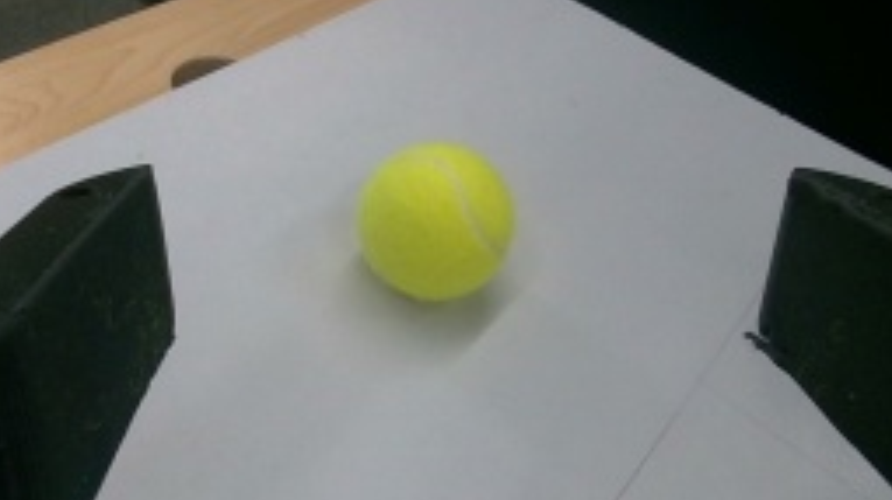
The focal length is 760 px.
Prompt: What gripper opening do I need for the tennis ball?
A) 10.4cm B) 3.8cm C) 6.3cm
Response: C

Prompt: What's the z-distance of the tennis ball from the camera?
A) 76.3cm B) 29.8cm C) 47.7cm D) 122.2cm
Response: B

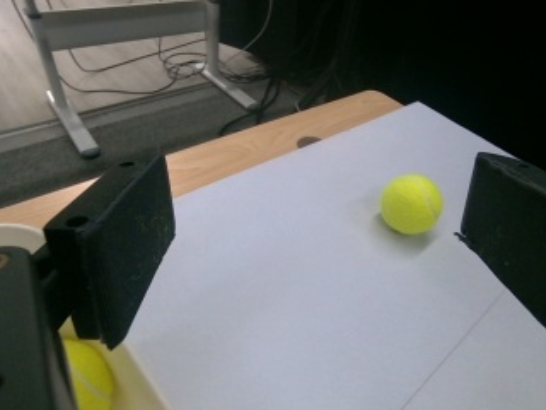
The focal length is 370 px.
Prompt: What's the z-distance of the tennis ball seen at (412, 200) from the camera?
A) 38.6cm B) 64.7cm
Response: A

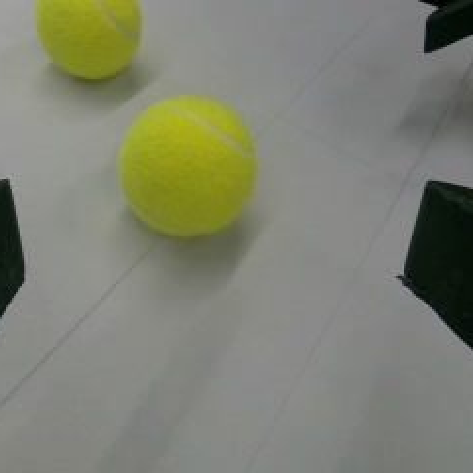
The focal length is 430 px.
Prompt: What's the z-distance of the tennis ball seen at (186, 162) from the camera?
A) 72.7cm B) 35.8cm C) 17.7cm D) 8.7cm
Response: C

